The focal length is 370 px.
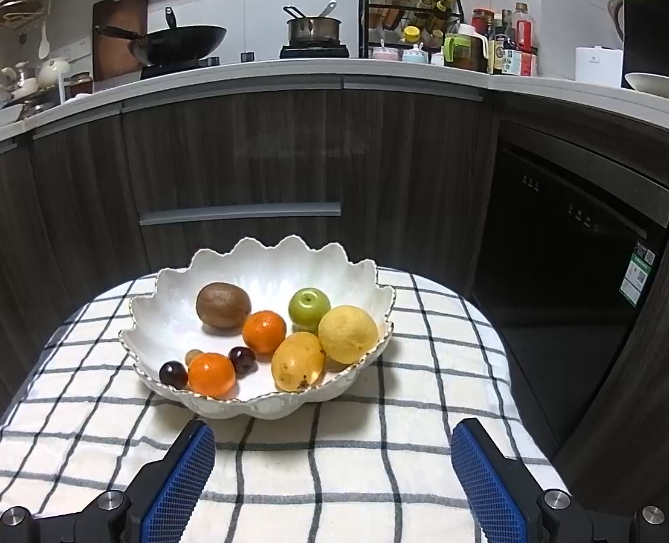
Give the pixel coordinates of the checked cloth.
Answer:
(327, 511)

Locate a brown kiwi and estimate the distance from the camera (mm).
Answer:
(222, 306), 401 mm

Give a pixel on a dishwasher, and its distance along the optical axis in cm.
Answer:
(575, 246), 56.4 cm

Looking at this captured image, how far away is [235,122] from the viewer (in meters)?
0.875

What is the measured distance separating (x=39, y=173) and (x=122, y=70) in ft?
2.053

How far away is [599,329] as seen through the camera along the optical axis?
0.486m

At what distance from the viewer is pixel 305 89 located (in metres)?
0.841

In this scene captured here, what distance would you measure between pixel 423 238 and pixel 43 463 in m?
0.992

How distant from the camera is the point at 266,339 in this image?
0.365 m

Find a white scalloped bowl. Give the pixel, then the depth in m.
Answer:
[170, 294], 0.421 m

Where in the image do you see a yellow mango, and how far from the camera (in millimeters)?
[298, 362], 328 millimeters

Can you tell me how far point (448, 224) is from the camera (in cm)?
101.2

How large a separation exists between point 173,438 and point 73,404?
140 millimetres

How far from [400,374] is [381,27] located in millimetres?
1295

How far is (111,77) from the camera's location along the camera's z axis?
121.1 cm

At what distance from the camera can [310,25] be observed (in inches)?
37.52

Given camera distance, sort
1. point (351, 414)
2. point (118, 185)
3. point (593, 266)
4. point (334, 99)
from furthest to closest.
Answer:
point (118, 185)
point (334, 99)
point (593, 266)
point (351, 414)

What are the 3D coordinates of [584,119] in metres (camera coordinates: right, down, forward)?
(0.423, -0.277, 0.497)

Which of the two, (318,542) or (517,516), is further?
(318,542)

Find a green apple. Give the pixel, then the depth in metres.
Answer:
(309, 309), 0.396 metres

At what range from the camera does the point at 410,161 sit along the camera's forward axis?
0.930m

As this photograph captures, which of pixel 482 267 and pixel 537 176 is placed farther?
pixel 482 267

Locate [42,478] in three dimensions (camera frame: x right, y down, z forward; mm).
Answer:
(-275, 179, 226)
